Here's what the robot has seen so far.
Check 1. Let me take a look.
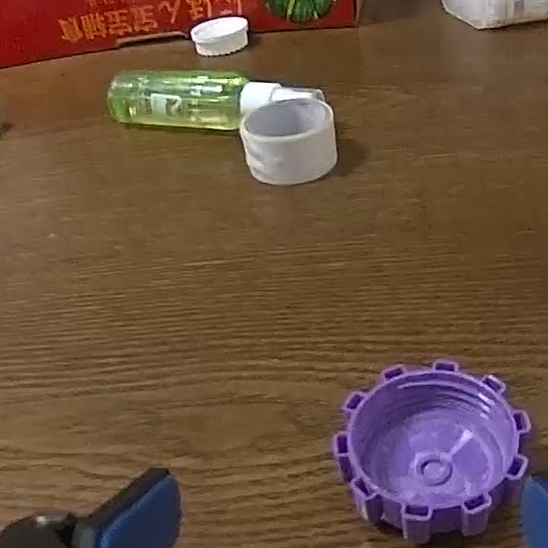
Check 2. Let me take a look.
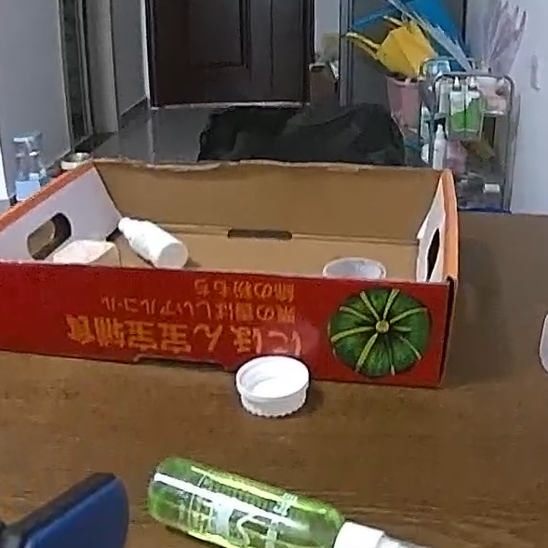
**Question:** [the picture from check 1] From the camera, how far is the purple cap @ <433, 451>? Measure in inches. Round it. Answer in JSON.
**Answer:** {"estimate_in": 8}

